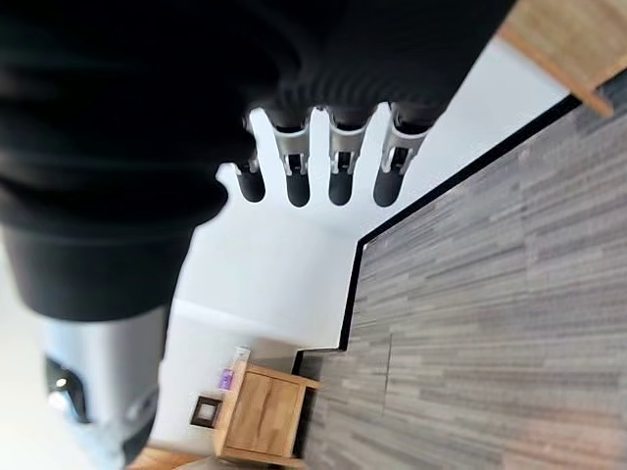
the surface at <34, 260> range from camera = 65 millimeters.
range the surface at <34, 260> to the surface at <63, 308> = 14 millimeters.
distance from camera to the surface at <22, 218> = 59 millimeters.
